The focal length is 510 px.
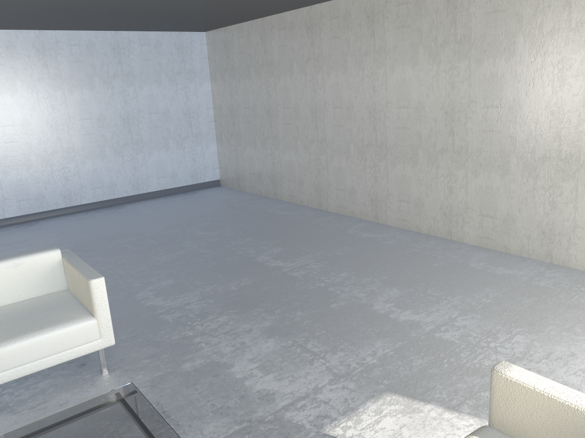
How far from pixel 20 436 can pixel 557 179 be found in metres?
4.07

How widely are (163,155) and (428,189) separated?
447 centimetres

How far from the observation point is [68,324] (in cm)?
287

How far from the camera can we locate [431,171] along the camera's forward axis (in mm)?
5126

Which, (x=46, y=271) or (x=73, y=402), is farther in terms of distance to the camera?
(x=46, y=271)

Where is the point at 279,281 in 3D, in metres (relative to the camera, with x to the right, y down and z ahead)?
(-0.11, 0.53, 4.30)

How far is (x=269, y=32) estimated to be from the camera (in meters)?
6.75

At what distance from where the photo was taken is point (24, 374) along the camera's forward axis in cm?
276

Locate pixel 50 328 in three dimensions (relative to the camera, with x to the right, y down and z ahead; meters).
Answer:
(-1.35, 0.61, 2.82)

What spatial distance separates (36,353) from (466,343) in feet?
8.20

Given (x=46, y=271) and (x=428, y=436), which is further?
(x=46, y=271)

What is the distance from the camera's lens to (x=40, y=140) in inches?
271

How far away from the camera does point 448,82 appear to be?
475 centimetres

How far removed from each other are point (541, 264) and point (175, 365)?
3133 millimetres

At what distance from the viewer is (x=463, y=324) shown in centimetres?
336

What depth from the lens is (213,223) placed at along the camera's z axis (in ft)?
20.6

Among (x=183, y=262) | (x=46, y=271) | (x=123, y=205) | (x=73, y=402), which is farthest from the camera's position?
(x=123, y=205)

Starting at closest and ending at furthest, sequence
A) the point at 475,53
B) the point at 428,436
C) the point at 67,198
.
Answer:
the point at 428,436 → the point at 475,53 → the point at 67,198

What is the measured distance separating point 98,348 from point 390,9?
4166 mm

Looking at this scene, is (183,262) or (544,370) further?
(183,262)

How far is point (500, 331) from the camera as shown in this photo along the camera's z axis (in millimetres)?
3239

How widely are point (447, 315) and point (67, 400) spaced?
2.45 metres

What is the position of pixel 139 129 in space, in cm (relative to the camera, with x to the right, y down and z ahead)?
(-232, -136, 768)
